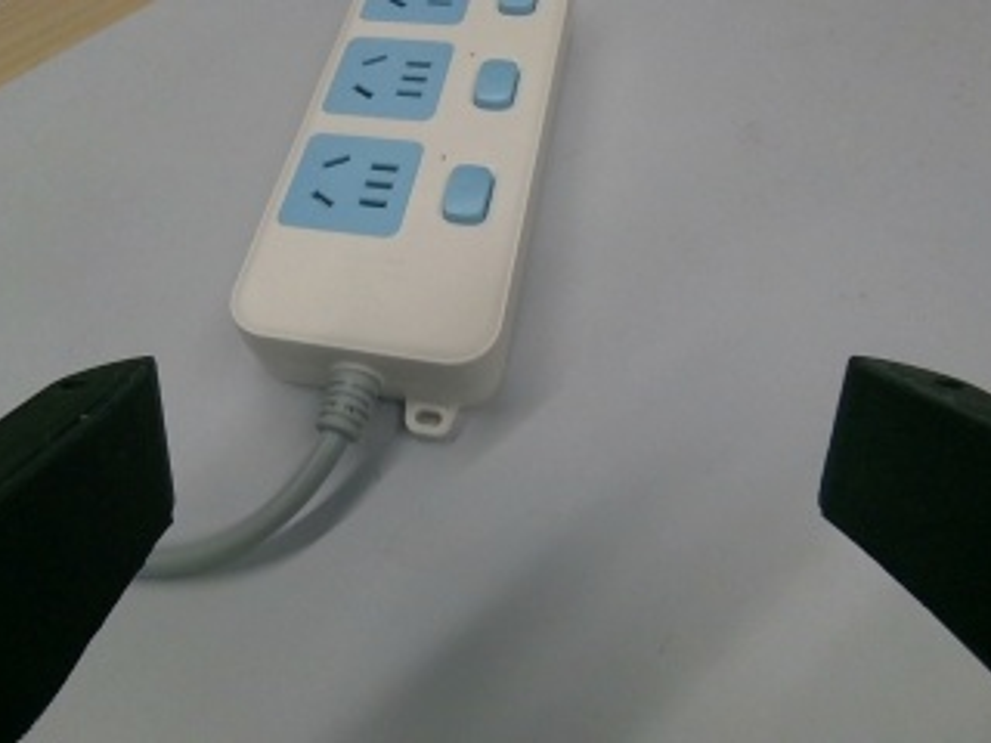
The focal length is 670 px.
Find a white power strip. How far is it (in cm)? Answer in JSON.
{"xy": [385, 264], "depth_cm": 17.1}
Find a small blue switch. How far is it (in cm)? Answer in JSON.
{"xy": [466, 208], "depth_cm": 17.5}
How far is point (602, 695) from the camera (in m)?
0.148
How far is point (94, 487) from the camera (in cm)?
7.6
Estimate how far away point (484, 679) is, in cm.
15.1
